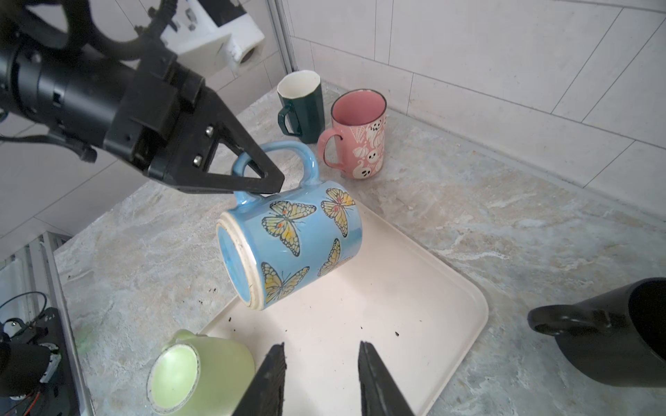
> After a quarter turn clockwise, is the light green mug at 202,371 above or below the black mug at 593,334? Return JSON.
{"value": "above"}
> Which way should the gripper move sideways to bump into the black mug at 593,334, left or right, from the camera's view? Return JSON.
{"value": "right"}
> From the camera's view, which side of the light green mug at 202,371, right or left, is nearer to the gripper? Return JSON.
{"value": "right"}
